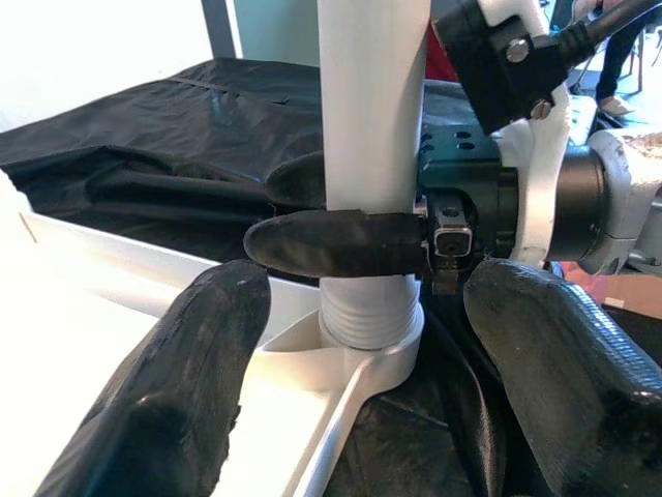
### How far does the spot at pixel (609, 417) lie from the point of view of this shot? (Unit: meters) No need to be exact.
The spot at pixel (609, 417) sits about 0.06 meters away.

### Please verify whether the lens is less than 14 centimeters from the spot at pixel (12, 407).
no

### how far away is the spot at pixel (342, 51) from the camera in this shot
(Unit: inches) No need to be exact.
Roughly 5 inches.

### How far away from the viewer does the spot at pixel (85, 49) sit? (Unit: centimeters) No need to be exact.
Looks like 62 centimeters.

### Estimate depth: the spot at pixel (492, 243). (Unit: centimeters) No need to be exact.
Looks like 15 centimeters.

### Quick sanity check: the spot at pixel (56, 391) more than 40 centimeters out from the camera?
no

